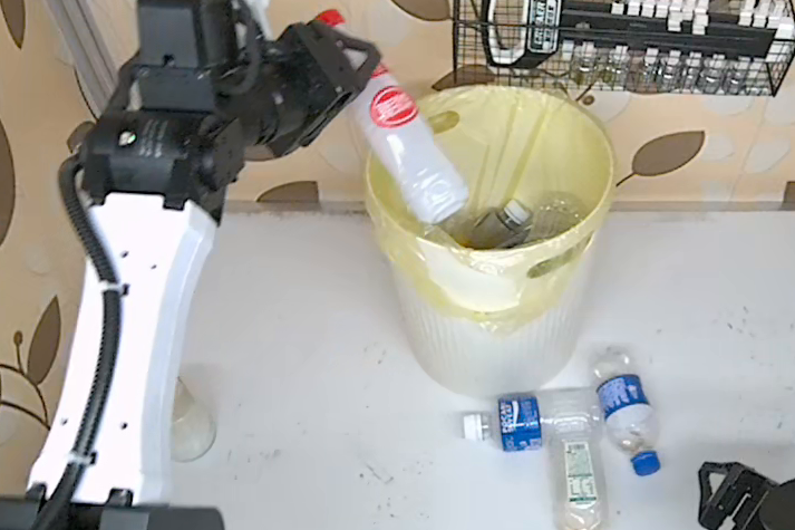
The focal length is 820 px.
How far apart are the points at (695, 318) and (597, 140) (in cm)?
31.9
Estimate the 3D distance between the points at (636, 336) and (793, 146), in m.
0.37
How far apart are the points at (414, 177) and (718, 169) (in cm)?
65.1
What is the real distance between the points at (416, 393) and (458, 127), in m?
0.34
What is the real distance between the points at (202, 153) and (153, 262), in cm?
7.5
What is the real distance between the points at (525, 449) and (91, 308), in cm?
57.0
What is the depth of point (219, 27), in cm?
53.8
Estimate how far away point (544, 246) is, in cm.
78.8
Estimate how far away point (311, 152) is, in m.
1.19
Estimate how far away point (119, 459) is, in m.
0.45
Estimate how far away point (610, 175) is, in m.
0.85
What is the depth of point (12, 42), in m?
0.92
